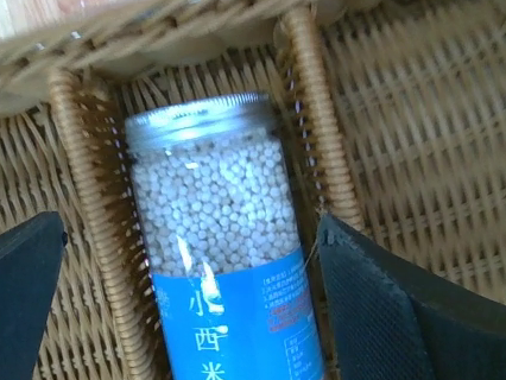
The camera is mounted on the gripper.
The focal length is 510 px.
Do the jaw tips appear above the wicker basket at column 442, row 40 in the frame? No.
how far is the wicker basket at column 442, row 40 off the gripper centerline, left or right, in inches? 4.2 to the right
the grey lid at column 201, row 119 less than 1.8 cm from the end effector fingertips No.
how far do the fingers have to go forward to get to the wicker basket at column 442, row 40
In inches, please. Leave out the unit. 3.8
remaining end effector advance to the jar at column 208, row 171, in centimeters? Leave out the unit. 2.9
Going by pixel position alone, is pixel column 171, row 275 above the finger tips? No.
